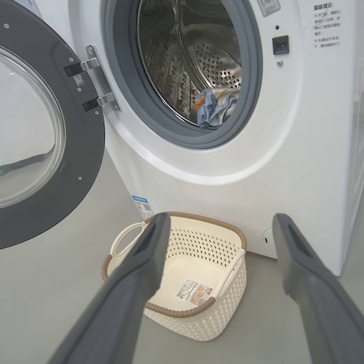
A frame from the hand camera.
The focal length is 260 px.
distance from camera to the basket at pixel (223, 301): 408 mm.
pixel (333, 230) or pixel (349, 65) farther away: Pixel (333, 230).
nearest pick (pixel (120, 210), pixel (285, 199)): Pixel (285, 199).
farther target (pixel (231, 149), pixel (329, 131)): Pixel (231, 149).
3D distance between the basket at pixel (223, 301) and pixel (349, 65): 376 mm.
pixel (232, 351) depth value: 443 mm.
straight-line distance pixel (329, 131) to pixel (231, 149): 181 mm.
